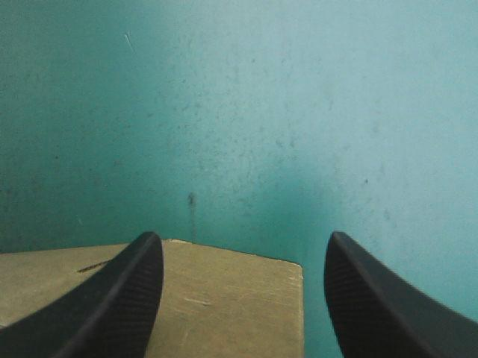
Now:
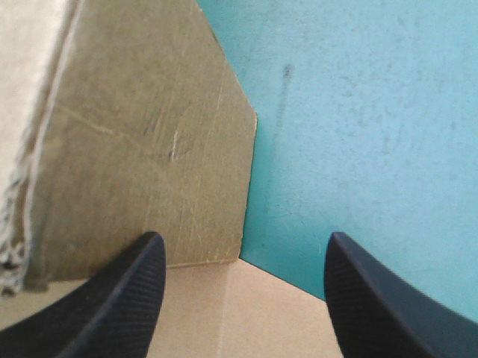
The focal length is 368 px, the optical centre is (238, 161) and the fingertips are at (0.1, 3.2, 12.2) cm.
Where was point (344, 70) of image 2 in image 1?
[240, 193]
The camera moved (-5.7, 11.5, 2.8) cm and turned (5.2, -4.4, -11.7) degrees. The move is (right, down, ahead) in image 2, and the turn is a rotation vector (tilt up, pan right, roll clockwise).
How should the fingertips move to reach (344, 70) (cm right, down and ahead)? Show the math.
Same point in image 1: (240, 193)
Lens distortion: small
Without the rotation = (240, 193) rotated by (-5.2, 4.4, 11.7) degrees = (258, 230)
Shift in y = 230 − 70 = 160 px
Pixels from centre = 230 − 161 = 69 px
Depth = (focal length × move down − pixels from centre × move ahead) / shift = (368 × 11.5 − 69 × 2.8) / 160 = (4232 − 193.2) / 160 = 4038.8 / 160 = 25.2 cm
Right of the camera = (x − centre x) × depth / focal length = (344 − 238) × 25.2 / 368 = 7.3 cm
Down from the camera = (y − centre y) × depth / focal length = (70 − 161) × 25.2 / 368 = -6.2 cm
Offset = (right, down, depth) − fingertips = (7.3, -6.2, 25.2) − (0.1, 3.2, 12.2) = (7.2, -9.4, 13.0) cm
Between the fingers? no
